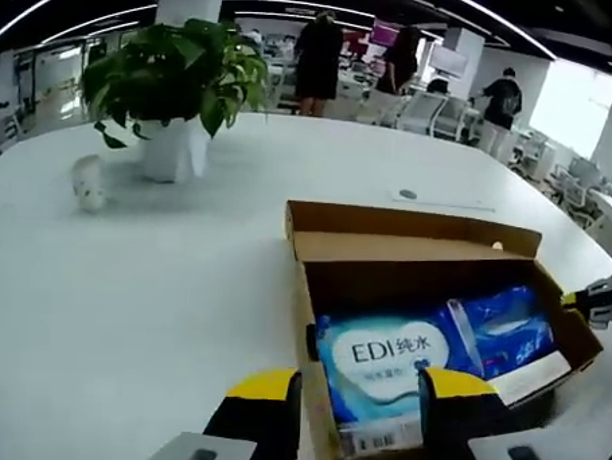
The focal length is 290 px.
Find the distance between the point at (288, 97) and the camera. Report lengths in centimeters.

295.3 centimeters.

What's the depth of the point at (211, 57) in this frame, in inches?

14.7 inches.

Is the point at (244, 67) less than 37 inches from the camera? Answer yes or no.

Yes.

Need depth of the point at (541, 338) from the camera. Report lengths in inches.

8.3 inches.

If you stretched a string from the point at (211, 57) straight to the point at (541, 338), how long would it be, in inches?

23.1 inches.

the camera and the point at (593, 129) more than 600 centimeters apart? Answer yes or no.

No.

